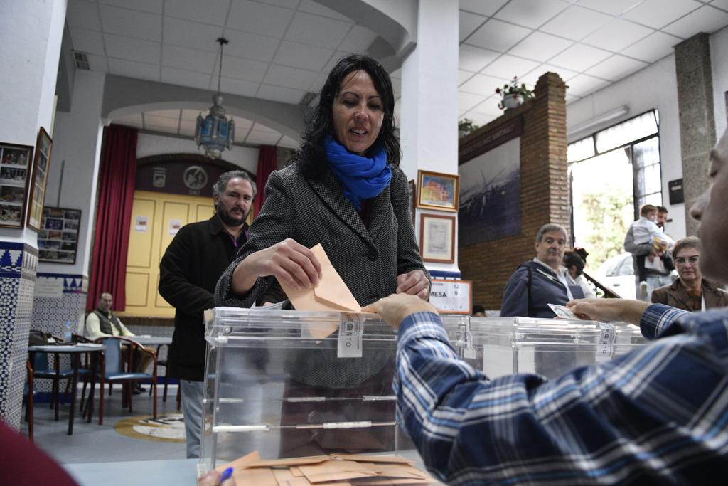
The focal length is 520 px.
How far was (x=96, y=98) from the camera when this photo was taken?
6945 millimetres

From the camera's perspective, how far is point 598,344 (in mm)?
1074

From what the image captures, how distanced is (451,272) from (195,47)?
420 cm

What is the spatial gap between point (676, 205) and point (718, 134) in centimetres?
105

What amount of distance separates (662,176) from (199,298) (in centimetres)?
734

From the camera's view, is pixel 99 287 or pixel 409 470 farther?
pixel 99 287

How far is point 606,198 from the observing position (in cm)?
1026

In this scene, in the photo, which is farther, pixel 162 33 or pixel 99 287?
pixel 99 287

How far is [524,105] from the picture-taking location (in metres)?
7.42

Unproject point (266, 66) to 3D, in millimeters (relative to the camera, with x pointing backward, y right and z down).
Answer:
(-6863, -1279, -2308)

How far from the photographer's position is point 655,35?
22.2ft

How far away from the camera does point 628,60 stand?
24.4 feet

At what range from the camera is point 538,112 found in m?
7.14

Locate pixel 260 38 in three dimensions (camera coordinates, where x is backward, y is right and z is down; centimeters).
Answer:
(-618, -122, -241)

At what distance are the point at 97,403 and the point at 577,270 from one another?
5.52m

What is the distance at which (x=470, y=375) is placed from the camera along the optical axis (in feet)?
1.68

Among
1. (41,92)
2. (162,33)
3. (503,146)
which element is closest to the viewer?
(41,92)

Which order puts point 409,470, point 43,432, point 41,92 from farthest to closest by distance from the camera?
point 43,432 → point 41,92 → point 409,470

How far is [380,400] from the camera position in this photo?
97cm

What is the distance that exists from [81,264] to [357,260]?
6393 mm

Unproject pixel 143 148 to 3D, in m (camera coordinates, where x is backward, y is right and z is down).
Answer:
(-9.41, -3.96, -1.70)

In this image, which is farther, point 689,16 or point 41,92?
point 689,16

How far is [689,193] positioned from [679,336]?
777 centimetres
